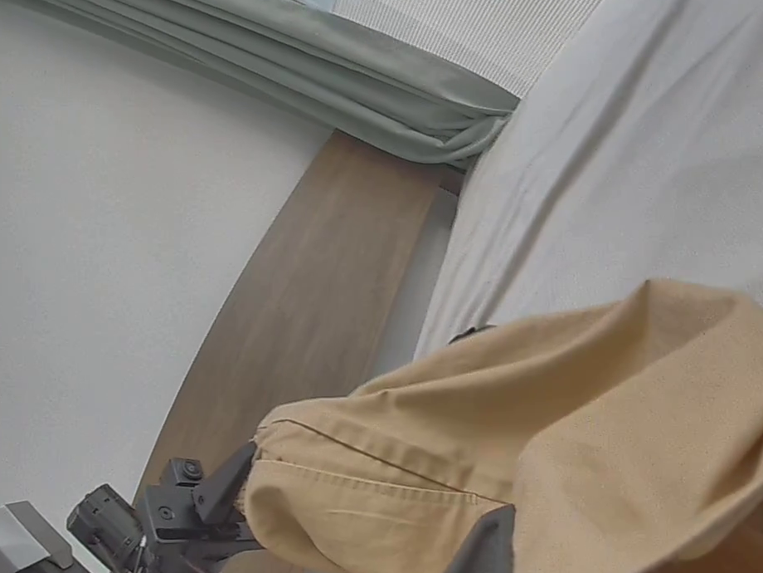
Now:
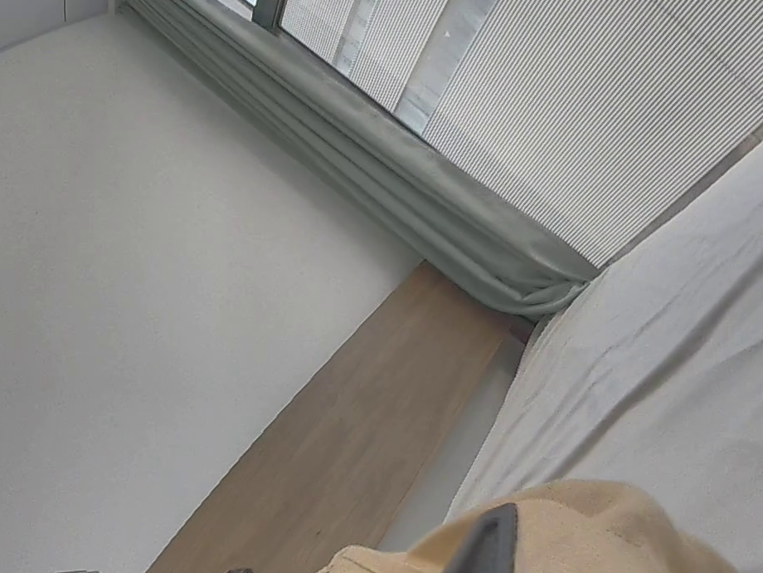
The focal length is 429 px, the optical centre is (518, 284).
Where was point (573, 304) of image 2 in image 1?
[499, 137]
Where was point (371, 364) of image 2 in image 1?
[300, 246]
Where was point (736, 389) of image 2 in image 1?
[670, 125]
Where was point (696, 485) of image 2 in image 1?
[642, 234]
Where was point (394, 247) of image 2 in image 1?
[300, 124]
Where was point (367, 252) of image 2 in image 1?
[273, 137]
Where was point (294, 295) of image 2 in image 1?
[204, 199]
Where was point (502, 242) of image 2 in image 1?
[410, 88]
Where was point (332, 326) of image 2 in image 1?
[252, 220]
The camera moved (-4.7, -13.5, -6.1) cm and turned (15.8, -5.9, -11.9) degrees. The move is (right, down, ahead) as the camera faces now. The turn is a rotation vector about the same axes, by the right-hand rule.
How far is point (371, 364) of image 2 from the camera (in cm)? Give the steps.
Same point in image 1: (300, 246)
Lens distortion: too large to triangulate
Estimated depth ≈ 119.5 cm
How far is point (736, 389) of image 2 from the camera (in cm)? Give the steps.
Same point in image 1: (670, 125)
Lens distortion: too large to triangulate
Estimated depth ≈ 48.0 cm
